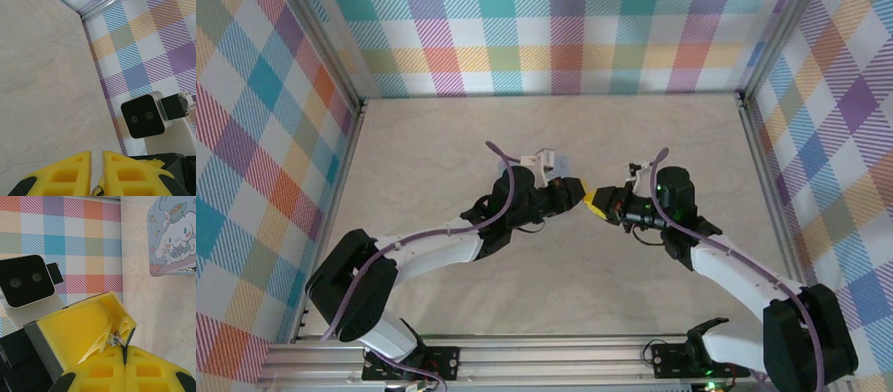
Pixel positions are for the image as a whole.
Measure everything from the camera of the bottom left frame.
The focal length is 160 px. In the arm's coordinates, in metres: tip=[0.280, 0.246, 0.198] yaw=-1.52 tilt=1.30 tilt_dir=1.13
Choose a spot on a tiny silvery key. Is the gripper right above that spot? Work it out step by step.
Tiny silvery key: pixel (115, 339)
Where the gripper would land: (124, 355)
Error right in the picture ≈ -0.005 m
Error up in the picture ≈ 0.008 m
Picture right, in the arm's axes = (cos(yaw), sin(yaw)) = (cos(-1.52), sin(-1.52)) = (0.051, -0.999)
Picture up, in the arm's axes = (-sin(yaw), cos(yaw)) = (0.999, 0.051)
Move = error right × picture right + error up × picture up = -0.005 × (0.051, -0.999) + 0.008 × (0.999, 0.051) = (0.008, 0.005) m
Target = tip + move = (0.280, 0.246) + (0.008, 0.005) = (0.288, 0.251) m
Distance to move = √(0.008² + 0.005²) = 0.009 m
Lined up (within 0.02 m)? 0.009 < 0.02, so yes
